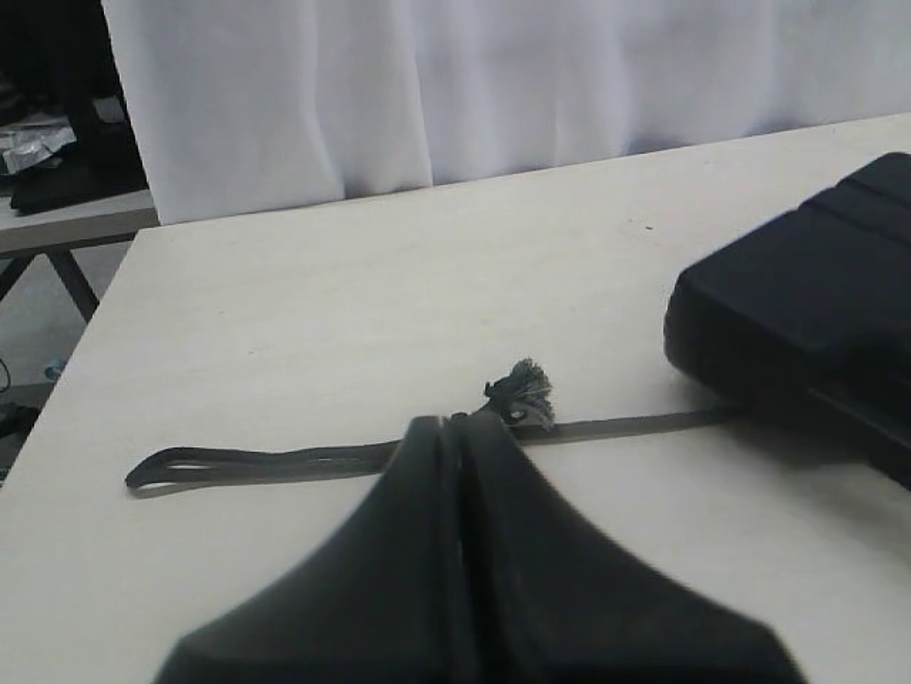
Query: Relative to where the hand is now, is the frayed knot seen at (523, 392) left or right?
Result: right
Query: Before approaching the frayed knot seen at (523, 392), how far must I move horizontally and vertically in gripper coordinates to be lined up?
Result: right by 1.5 in, down by 4.2 in
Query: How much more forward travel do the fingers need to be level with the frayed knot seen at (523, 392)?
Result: 9.6 in
